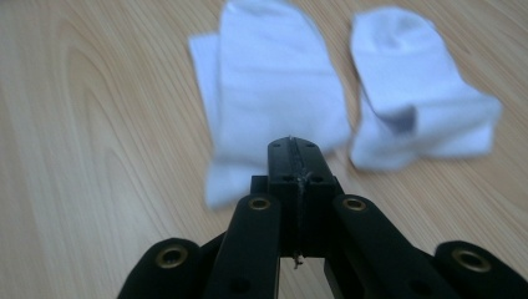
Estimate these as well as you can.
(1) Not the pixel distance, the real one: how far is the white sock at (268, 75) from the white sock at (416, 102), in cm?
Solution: 10.8 cm
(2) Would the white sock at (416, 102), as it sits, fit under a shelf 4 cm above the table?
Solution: yes
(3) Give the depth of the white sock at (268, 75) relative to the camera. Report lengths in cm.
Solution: 19.1 cm
